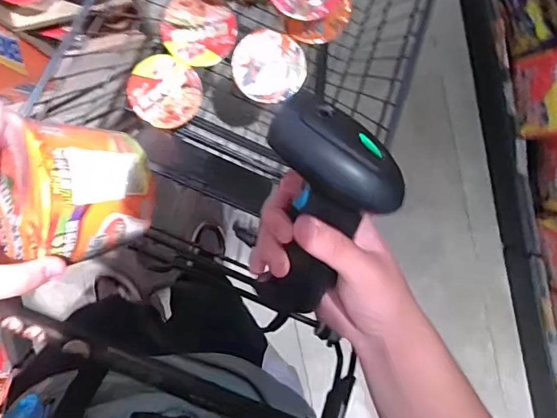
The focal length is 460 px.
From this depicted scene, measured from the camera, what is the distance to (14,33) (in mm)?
978

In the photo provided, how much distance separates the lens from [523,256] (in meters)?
1.390

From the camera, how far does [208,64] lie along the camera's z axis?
0.839m

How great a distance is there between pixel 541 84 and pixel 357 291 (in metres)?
1.143

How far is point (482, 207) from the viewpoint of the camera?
4.830ft

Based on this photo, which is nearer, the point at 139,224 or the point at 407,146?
the point at 139,224

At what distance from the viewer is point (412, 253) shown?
1.654 meters

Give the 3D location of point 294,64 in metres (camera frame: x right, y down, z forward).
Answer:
(0.028, -0.271, 0.840)

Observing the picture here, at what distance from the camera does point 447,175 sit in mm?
1513

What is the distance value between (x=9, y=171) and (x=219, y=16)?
0.597m

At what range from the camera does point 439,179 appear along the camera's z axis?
1532 millimetres

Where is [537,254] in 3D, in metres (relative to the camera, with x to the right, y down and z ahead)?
(0.702, 0.120, 1.346)

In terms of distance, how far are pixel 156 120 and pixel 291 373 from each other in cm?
50.4

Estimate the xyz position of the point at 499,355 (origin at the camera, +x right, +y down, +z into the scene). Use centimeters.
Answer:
(66.3, 44.0, 149.6)

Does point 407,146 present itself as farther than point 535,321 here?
Yes

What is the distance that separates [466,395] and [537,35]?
43.83 inches

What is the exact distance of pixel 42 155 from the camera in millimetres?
295

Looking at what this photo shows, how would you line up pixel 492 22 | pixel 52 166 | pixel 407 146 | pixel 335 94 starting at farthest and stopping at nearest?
pixel 407 146 → pixel 492 22 → pixel 335 94 → pixel 52 166

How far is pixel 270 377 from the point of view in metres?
0.633

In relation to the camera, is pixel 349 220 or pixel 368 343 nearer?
pixel 349 220

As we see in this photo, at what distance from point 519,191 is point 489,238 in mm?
189

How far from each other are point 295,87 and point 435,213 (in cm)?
90.1

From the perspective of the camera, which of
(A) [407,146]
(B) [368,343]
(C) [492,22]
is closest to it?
(B) [368,343]
